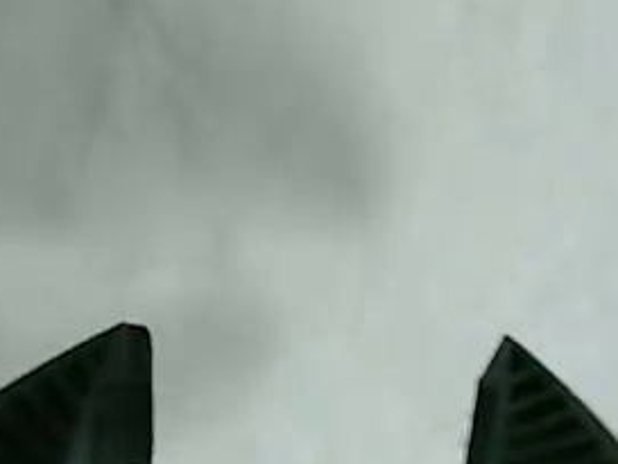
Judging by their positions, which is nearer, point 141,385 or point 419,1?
point 141,385

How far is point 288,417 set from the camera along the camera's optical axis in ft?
0.51

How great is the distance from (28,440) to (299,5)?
2.84 inches

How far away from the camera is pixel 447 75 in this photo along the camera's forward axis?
152 mm

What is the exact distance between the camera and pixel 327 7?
146mm

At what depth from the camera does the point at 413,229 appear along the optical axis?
6.13 inches

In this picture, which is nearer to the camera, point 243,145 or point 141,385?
point 141,385

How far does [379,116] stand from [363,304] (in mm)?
28

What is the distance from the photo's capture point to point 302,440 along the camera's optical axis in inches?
6.22

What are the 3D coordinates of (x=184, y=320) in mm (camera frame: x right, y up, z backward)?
(-18, -13, -149)

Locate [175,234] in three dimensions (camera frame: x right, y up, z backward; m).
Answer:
(-0.019, 0.000, -0.146)

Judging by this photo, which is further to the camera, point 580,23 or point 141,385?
point 580,23

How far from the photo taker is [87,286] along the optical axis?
14.5 centimetres

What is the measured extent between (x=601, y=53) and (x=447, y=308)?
0.04 metres

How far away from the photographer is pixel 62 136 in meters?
0.14

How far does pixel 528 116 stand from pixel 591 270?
0.03 metres

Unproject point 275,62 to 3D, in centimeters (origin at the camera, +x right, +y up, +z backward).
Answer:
(-0.5, 2.4, -14.5)

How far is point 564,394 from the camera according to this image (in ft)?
0.38

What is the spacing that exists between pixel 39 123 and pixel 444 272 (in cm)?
6.4

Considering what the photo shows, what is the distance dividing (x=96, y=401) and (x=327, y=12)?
0.07 metres

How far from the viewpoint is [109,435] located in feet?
0.39
